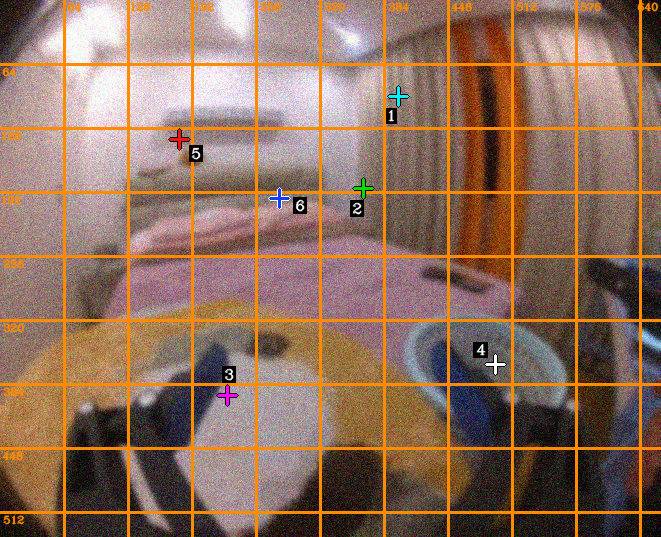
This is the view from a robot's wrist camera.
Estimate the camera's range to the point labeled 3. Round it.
Roughly 0.2 m from the viewpoint.

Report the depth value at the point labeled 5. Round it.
It's 1.7 m away.

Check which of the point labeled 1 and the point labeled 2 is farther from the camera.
The point labeled 2 is deeper.

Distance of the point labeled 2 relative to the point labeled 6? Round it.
Around 1.0 m.

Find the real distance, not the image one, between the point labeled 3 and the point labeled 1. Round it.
About 2.6 m, straight-line.

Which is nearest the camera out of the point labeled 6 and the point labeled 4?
The point labeled 4, by the look of it.

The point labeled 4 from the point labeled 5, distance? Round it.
~2.5 m

